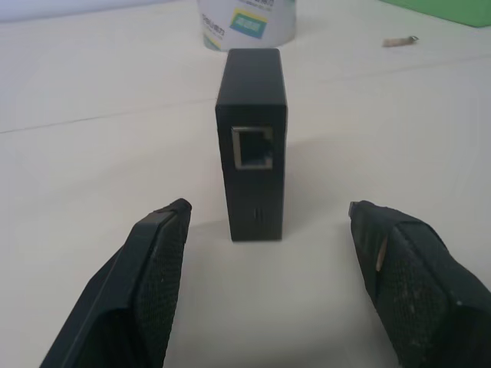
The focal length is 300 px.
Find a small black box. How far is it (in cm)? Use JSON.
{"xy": [252, 142], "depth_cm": 8.7}
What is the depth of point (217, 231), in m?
0.117
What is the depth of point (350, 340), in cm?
8.3
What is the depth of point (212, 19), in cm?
26.2
